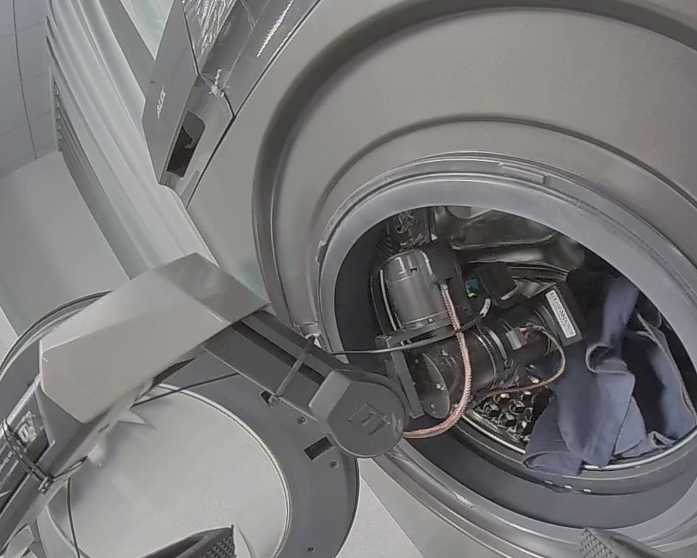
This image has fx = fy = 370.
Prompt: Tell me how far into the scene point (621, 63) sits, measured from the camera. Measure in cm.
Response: Around 9.7 cm.

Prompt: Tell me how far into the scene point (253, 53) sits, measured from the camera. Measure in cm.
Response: Around 20.8 cm.

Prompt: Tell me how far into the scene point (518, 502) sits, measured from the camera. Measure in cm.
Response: Around 28.4 cm.

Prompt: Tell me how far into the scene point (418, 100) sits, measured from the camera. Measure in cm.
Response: Around 16.6 cm.

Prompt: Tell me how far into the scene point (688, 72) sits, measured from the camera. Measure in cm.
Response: Around 8.1 cm.

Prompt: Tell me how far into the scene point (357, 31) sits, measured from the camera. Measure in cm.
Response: Around 15.8 cm.

